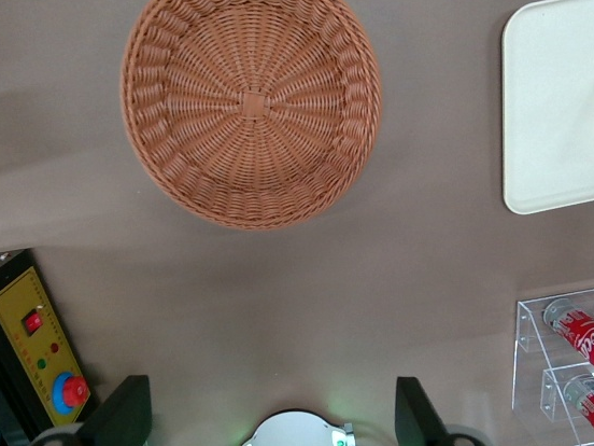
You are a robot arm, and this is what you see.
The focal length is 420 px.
gripper lateral delta to the round brown wicker basket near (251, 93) - 5.4 centimetres to the left
forward gap from fingertips along the gripper's pointing direction to the round brown wicker basket - 37.5 centimetres
wrist cam up-down from the gripper axis to the round brown wicker basket - 18.1 centimetres up
